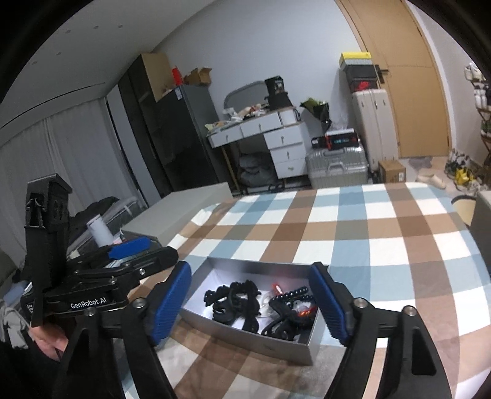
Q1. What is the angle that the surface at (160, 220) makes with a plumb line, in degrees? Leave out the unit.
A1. 88

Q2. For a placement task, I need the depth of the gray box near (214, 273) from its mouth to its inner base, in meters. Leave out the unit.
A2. 0.062

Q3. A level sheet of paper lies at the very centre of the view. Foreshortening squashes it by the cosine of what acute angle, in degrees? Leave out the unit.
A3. 70

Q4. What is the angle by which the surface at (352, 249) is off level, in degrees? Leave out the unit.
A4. 0

